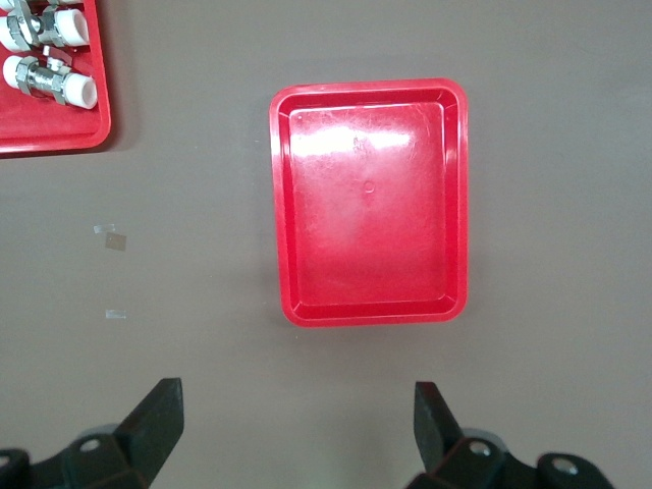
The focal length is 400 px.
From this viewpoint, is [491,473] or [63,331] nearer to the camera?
[491,473]

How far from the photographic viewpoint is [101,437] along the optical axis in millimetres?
110

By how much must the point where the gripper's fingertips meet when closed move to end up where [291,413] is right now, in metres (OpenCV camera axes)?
(-0.047, 0.202, 0.451)

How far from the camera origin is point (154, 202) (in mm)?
572

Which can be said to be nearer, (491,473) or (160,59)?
(491,473)

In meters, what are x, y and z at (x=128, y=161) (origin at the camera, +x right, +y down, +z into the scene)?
(-0.287, -0.122, 0.563)

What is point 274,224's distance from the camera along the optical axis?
574 millimetres

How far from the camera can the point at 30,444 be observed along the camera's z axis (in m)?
0.63

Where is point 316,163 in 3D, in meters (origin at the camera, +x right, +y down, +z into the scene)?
(-0.017, -0.116, 0.556)

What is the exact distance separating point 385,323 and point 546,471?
1.548ft

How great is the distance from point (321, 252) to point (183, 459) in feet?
1.33

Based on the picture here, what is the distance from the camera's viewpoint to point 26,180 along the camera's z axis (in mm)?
569

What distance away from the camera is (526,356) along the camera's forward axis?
1.955 ft

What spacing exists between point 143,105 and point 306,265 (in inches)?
12.70

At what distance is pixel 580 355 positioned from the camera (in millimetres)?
594

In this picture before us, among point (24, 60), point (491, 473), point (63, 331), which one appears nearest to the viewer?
point (491, 473)

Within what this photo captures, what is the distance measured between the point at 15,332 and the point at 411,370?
0.61m

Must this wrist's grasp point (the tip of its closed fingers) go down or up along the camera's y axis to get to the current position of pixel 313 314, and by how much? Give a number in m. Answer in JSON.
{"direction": "down", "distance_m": 0.039}

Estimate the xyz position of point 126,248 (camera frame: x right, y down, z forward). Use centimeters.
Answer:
(-30.0, 0.3, 58.2)

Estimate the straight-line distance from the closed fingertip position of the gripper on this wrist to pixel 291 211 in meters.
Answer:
0.41

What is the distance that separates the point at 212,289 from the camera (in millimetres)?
590

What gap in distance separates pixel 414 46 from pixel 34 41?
1.601ft

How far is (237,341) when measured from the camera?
1.971 feet

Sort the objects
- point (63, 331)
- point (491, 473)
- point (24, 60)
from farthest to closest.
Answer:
point (63, 331) → point (24, 60) → point (491, 473)

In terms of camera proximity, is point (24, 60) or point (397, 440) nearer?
point (24, 60)

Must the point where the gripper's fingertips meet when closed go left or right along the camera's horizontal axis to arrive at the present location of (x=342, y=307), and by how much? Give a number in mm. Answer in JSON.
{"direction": "right", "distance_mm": 32}

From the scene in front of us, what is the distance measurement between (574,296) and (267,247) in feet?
1.51
